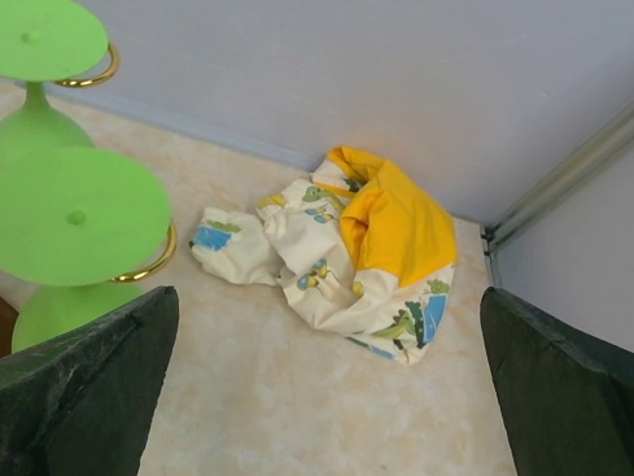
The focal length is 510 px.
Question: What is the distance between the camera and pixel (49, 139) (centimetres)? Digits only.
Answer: 32

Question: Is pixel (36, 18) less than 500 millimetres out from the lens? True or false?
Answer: True.

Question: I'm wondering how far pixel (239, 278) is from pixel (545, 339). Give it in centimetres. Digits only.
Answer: 44

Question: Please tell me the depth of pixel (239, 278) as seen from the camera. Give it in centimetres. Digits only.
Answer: 52

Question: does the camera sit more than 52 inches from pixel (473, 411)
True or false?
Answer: False.

